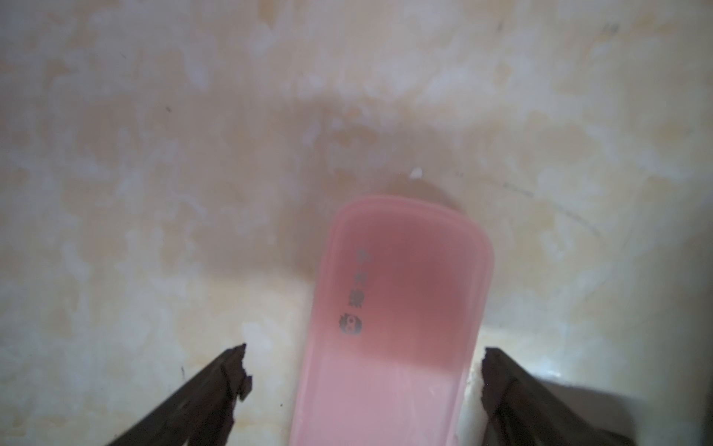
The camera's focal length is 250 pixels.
How far must the jaws travel forward to reach the level of the pink case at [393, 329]?
1. 1.7 cm
2. 0.9 cm
3. 5.2 cm
4. 2.9 cm

4. 2.9 cm

Is the pink case positioned to the left or right of the gripper in this frame?
1. right
2. left

1. right

